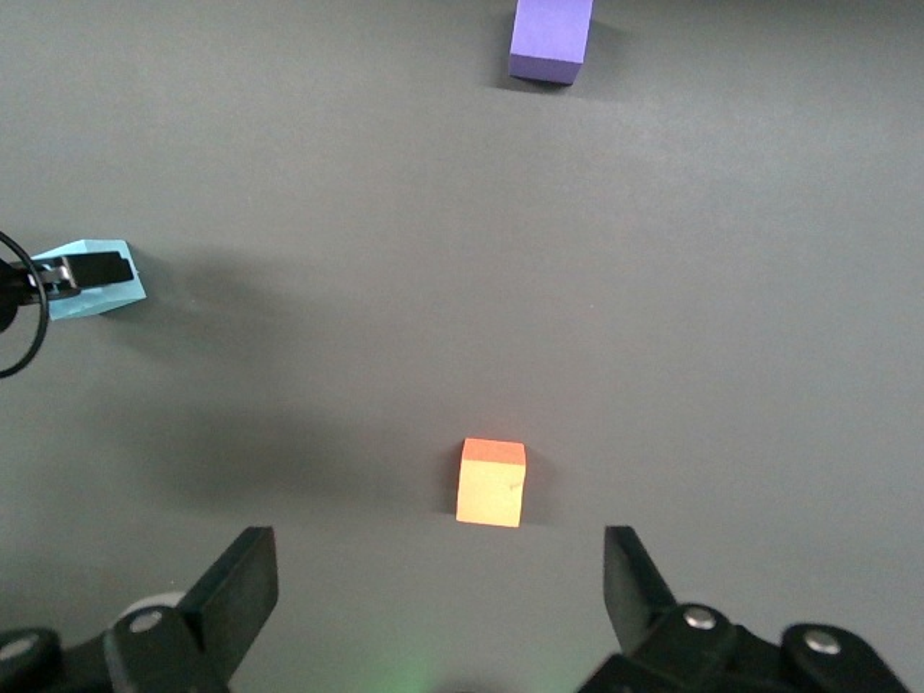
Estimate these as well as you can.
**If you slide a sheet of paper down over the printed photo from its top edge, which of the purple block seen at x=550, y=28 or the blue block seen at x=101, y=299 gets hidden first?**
the purple block

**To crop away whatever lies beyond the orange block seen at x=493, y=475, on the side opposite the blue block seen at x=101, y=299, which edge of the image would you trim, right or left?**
right

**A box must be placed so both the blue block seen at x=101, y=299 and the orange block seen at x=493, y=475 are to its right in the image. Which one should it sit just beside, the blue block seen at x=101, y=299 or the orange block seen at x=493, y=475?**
the blue block

